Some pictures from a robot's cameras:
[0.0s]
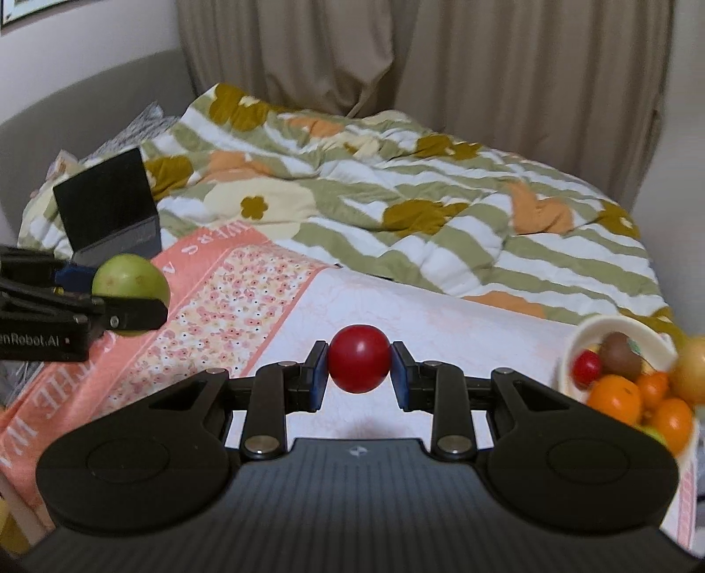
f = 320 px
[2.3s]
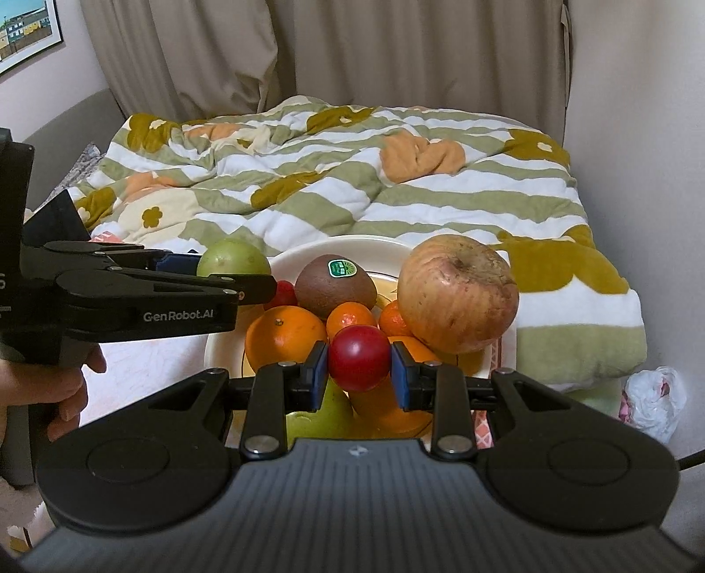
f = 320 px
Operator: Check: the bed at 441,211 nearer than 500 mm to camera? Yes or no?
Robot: No.
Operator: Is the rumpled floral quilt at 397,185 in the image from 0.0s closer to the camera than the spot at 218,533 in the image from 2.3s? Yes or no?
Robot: No.
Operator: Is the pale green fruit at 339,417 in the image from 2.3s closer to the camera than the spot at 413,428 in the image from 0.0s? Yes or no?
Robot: Yes.
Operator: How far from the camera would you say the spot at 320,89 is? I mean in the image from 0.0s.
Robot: 1199 mm.
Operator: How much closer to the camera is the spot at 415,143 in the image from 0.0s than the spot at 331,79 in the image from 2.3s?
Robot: 157 mm.
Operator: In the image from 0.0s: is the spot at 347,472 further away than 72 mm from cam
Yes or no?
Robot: No.
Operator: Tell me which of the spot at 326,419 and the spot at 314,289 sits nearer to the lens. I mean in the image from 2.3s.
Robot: The spot at 326,419.
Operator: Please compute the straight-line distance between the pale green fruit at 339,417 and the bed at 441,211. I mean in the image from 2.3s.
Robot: 556 mm.
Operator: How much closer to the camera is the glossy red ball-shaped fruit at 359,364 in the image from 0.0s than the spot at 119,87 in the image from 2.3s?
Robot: 1048 mm.
